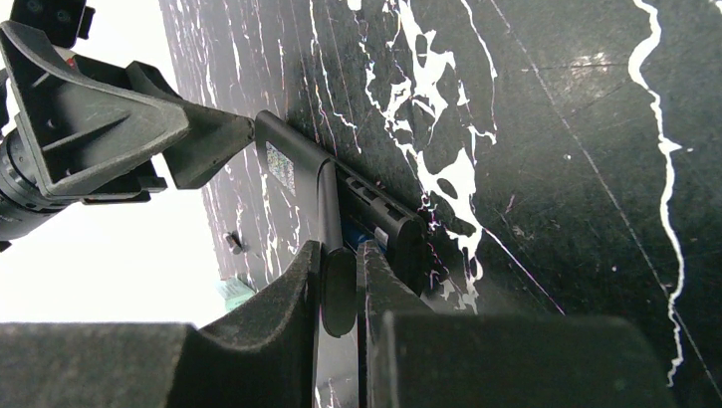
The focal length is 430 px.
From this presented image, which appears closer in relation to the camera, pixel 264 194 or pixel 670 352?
pixel 670 352

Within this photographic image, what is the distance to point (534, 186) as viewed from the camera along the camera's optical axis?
4.11 inches

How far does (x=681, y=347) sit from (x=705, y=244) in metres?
0.022

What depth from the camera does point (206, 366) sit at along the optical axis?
0.142 feet

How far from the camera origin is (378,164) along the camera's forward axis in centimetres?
16.8

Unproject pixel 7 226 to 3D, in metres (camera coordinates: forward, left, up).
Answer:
(0.290, 0.239, -0.015)

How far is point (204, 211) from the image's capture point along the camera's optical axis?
68.1 cm

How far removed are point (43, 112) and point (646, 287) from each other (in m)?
0.275

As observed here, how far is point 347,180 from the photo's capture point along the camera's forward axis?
0.175 m

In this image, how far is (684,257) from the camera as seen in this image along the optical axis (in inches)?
3.05

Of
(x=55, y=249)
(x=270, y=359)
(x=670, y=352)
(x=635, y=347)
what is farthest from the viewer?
(x=55, y=249)

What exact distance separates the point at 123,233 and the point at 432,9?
25.49 inches

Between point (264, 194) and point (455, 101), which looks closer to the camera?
point (455, 101)

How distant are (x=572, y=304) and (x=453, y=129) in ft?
0.185

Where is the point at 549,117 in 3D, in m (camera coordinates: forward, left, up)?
(0.097, -0.042, 0.019)

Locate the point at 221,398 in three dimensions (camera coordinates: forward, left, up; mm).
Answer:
(48, 15, -21)

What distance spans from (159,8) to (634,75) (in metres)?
0.733

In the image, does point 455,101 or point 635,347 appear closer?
point 635,347

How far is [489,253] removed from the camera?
123 millimetres

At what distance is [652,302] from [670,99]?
39 millimetres

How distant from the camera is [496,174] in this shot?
4.52 inches

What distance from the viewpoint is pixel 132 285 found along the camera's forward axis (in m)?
0.649

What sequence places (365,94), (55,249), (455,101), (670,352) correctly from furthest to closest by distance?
(55,249)
(365,94)
(455,101)
(670,352)
